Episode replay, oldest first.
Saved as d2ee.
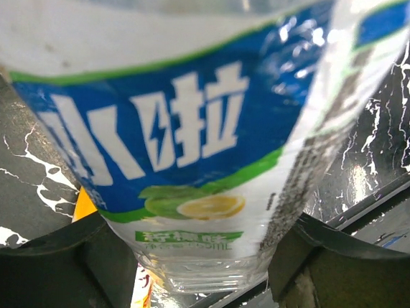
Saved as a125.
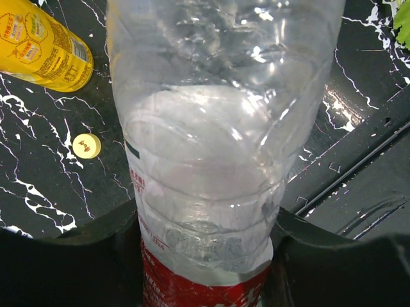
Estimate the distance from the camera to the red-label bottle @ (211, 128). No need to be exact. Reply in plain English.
The red-label bottle @ (211, 128) appears at a camera distance of 6 centimetres.

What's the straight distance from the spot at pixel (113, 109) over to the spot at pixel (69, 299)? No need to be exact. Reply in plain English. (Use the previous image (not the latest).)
The straight-line distance between the spot at pixel (113, 109) and the spot at pixel (69, 299) is 5 centimetres.

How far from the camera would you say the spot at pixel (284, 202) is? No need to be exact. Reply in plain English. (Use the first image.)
The depth of the spot at pixel (284, 202) is 7 centimetres.

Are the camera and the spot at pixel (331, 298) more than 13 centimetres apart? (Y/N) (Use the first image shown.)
N

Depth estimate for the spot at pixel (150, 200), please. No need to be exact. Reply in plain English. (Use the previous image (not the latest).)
Along the camera's viewing axis, the spot at pixel (150, 200) is 7 centimetres out.

